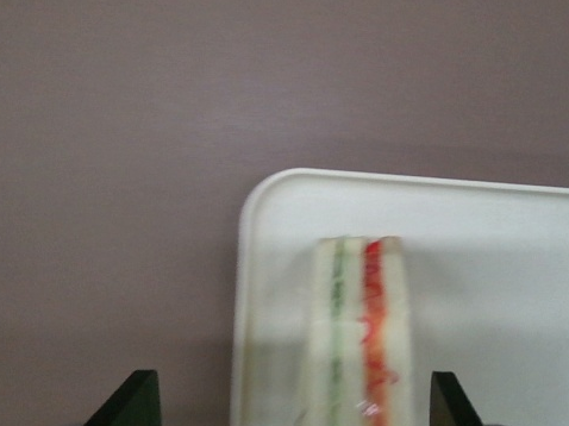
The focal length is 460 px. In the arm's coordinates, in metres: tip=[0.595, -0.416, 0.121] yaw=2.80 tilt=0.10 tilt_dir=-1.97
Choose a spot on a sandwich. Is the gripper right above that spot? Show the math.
Sandwich: pixel (354, 380)
Spot straight below the gripper: (306, 329)
Error right in the image: about 0.022 m
Error up in the image: about -0.018 m
Image right, in the arm's axes = (cos(yaw), sin(yaw)) = (cos(2.80), sin(2.80)) = (-0.942, 0.335)
Image up, in the arm's axes = (-sin(yaw), cos(yaw)) = (-0.335, -0.942)
Move = error right * image right + error up * image up = 0.022 * (-0.942, 0.335) + (-0.018) * (-0.335, -0.942) = (-0.015, 0.024) m
Target = tip + move = (0.595, -0.416) + (-0.015, 0.024) = (0.580, -0.392) m
Length of the move = sqrt((-0.015)^2 + 0.024^2) = 0.028 m
Lined up (within 0.02 m)? 0.028 >= 0.02, so no
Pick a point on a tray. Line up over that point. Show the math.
Tray: pixel (568, 308)
Spot straight below the gripper: (306, 329)
Error right in the image: about 0.158 m
Error up in the image: about -0.006 m (measured parallel to the ground, though from here the point appears above the landing spot)
Image right, in the arm's axes = (cos(yaw), sin(yaw)) = (cos(2.80), sin(2.80)) = (-0.942, 0.335)
Image up, in the arm's axes = (-sin(yaw), cos(yaw)) = (-0.335, -0.942)
Move = error right * image right + error up * image up = 0.158 * (-0.942, 0.335) + (-0.006) * (-0.335, -0.942) = (-0.147, 0.059) m
Target = tip + move = (0.595, -0.416) + (-0.147, 0.059) = (0.448, -0.357) m
Length of the move = sqrt((-0.147)^2 + 0.059^2) = 0.158 m
Lined up to begin with (within 0.02 m)? 0.158 >= 0.02, so no
